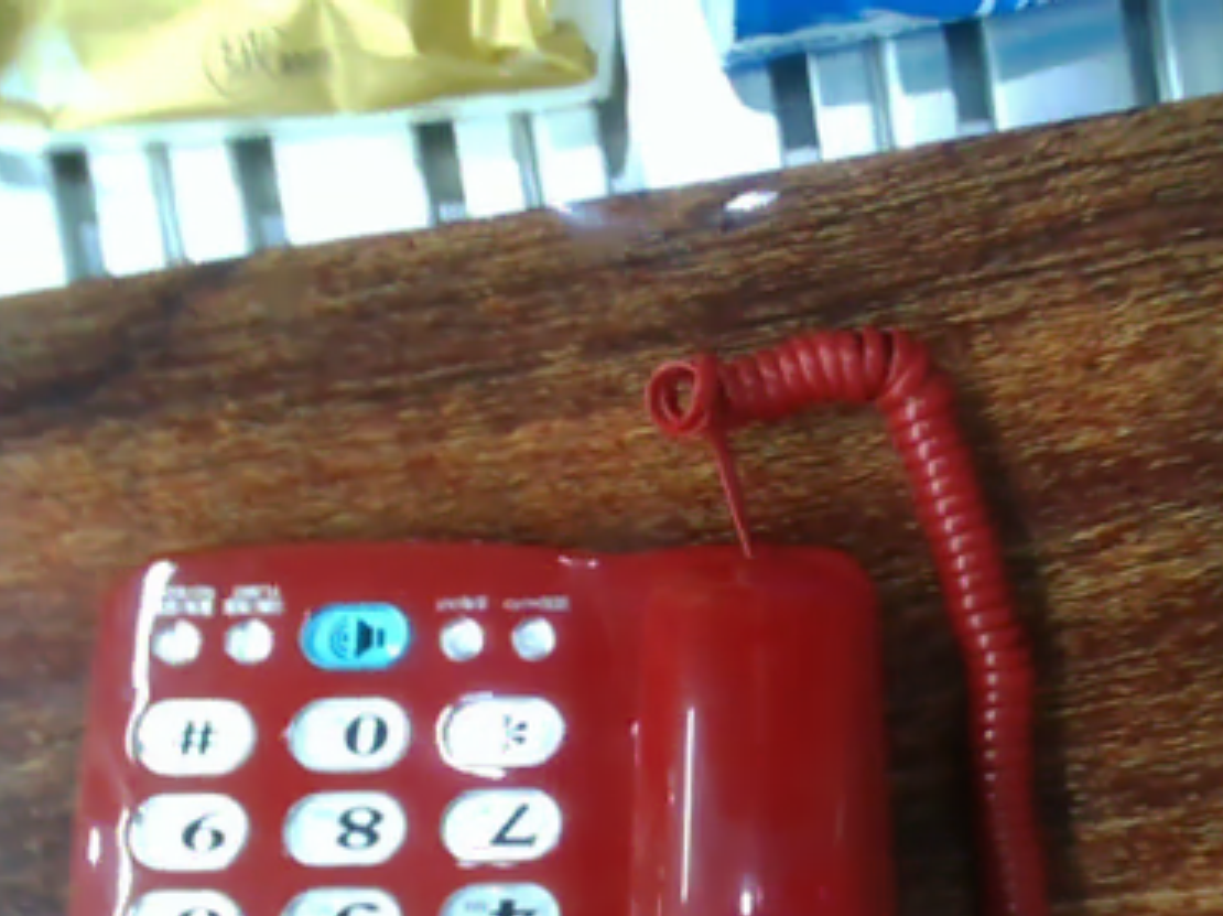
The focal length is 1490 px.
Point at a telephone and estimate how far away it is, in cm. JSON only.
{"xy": [487, 772], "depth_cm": 29.6}
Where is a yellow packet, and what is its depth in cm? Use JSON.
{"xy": [80, 64], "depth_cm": 30.0}
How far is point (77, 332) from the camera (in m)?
0.33
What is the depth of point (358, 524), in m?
0.33
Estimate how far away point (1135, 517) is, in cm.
33.5
